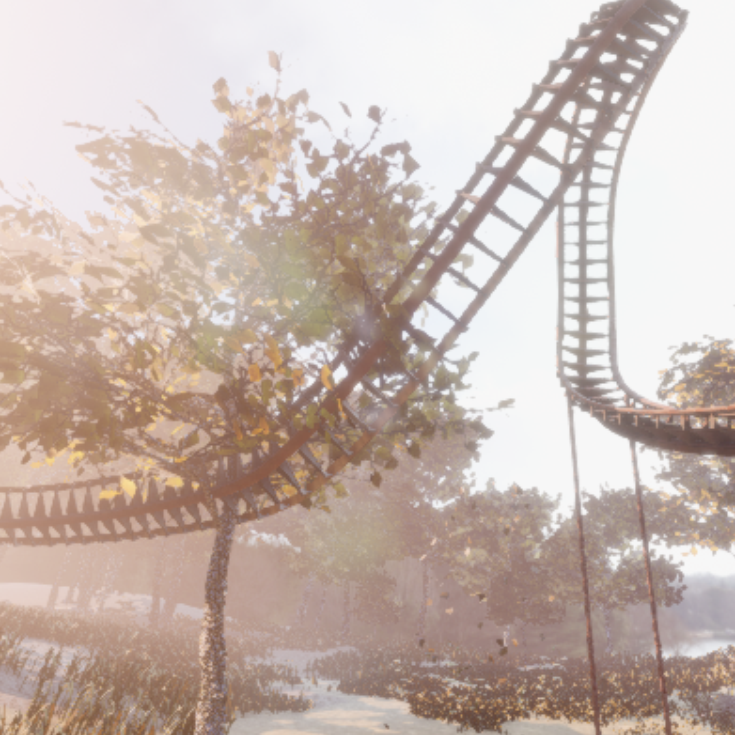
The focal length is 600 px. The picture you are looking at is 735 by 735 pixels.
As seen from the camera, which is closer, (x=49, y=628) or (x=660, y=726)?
(x=660, y=726)

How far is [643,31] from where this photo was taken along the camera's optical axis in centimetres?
1461

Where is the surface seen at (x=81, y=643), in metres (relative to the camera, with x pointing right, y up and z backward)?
(-16.19, -15.67, -36.14)

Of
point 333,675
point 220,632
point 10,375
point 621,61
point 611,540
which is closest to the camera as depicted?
point 10,375

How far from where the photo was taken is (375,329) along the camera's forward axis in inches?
583

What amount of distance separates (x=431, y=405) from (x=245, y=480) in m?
6.18

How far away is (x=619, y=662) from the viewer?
56982 millimetres

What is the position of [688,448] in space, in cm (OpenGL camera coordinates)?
(868, -214, -1581)

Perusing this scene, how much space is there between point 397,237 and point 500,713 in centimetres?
2160

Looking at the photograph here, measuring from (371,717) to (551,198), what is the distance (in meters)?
23.6

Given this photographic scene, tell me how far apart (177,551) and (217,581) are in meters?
56.2

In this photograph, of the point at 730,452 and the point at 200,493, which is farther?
the point at 200,493

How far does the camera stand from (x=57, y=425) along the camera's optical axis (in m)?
14.6

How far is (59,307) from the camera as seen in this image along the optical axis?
56.2 ft

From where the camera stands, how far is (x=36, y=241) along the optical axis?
145ft

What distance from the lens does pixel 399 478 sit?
72.5 metres

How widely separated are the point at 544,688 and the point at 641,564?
45602 millimetres

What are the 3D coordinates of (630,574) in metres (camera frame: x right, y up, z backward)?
(29.51, -22.86, -66.50)

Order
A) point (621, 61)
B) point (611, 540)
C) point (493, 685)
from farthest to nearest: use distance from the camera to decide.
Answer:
1. point (611, 540)
2. point (493, 685)
3. point (621, 61)

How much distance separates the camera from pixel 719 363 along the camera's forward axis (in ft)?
137

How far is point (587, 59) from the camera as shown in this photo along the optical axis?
14.0 meters

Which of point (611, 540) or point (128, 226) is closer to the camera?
point (128, 226)

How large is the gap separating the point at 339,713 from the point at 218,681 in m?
13.3
